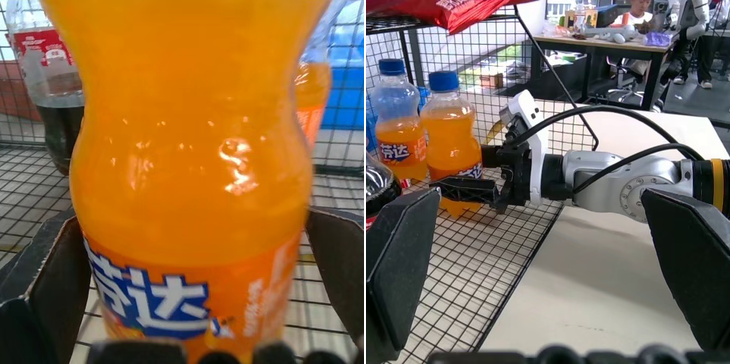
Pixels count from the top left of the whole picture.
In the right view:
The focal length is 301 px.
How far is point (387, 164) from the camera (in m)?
0.382
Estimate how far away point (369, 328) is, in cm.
6.3
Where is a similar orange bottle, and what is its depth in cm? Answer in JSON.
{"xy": [398, 128], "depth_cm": 36.5}
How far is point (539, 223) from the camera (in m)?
0.344
